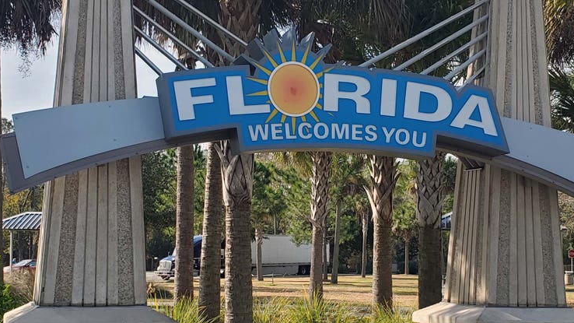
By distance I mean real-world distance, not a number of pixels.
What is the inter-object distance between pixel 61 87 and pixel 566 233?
45.8 metres

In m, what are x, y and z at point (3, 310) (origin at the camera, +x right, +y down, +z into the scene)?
(-3.59, 1.88, 10.60)

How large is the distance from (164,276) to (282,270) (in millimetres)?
10815

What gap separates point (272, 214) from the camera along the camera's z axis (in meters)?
43.3

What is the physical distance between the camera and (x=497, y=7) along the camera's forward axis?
9614 mm

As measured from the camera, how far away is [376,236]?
681 inches

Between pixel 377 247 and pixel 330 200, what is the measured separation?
78.4ft

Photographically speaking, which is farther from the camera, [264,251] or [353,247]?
[353,247]

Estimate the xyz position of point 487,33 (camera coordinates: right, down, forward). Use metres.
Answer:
(2.33, -1.49, 9.68)

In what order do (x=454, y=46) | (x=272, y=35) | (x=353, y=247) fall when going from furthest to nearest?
(x=353, y=247) → (x=454, y=46) → (x=272, y=35)

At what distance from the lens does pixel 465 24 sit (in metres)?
13.9

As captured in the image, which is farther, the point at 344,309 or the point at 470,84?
the point at 344,309

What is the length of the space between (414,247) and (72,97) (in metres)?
57.3

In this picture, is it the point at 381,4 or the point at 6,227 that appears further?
the point at 6,227

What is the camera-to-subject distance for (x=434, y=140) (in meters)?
8.60

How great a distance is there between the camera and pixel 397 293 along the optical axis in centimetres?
3180

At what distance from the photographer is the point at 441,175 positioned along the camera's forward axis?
1474cm

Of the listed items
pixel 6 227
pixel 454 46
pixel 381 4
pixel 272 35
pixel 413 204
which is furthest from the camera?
pixel 413 204

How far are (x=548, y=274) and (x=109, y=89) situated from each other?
16.9ft

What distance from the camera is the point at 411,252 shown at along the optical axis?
6552 centimetres

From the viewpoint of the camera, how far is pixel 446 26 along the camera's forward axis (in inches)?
542

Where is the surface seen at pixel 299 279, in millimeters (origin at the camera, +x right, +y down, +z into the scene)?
(626, 6132, 43474)

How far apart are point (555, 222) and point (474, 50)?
2254 mm
